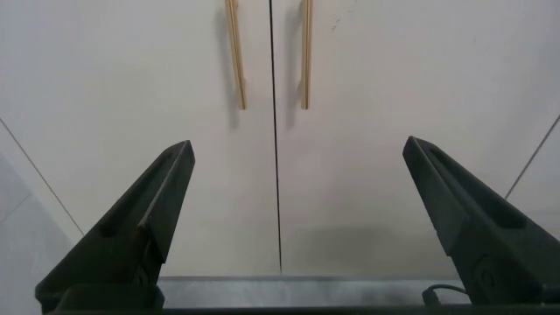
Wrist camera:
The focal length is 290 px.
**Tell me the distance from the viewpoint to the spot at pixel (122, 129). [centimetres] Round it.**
42

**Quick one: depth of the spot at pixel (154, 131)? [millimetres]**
420

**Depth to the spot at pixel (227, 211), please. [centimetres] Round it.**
54

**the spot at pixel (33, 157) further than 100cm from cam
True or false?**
False

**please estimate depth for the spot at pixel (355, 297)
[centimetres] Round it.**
75

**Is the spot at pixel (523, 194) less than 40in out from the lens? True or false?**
True

